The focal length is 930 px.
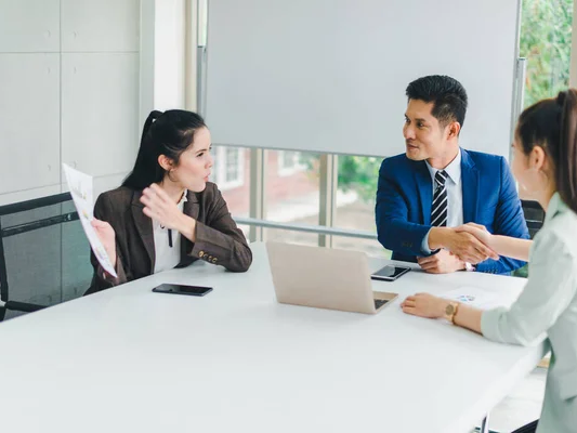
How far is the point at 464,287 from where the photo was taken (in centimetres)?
286

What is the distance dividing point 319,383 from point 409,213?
147cm

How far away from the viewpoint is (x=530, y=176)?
7.25ft

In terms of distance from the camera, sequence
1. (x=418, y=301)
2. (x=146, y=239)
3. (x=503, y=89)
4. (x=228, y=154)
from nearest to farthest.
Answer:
(x=418, y=301) → (x=146, y=239) → (x=503, y=89) → (x=228, y=154)

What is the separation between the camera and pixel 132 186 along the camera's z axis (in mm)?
3166

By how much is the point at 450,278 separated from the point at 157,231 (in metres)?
1.00

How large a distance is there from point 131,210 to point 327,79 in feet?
6.16

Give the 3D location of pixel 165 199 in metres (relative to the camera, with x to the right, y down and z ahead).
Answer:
(-0.39, -0.05, 2.94)

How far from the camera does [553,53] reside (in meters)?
4.54

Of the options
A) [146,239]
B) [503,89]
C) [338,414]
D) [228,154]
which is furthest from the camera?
[228,154]

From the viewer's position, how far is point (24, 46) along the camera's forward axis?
168 inches

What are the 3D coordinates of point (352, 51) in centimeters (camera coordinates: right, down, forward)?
(32, -82, 463)

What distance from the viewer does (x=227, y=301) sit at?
107 inches

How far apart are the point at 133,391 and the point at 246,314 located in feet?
2.30

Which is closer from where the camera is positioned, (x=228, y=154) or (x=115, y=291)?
(x=115, y=291)

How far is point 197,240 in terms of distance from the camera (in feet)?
9.91

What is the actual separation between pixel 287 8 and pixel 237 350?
9.44 ft

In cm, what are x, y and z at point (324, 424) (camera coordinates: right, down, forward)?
(7, 40, 177)

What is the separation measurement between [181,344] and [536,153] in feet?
3.16

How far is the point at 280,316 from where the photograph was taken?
8.42 ft

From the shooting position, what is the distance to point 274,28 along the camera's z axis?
4.79 metres

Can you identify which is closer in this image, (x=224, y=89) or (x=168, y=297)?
(x=168, y=297)

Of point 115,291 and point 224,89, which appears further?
point 224,89
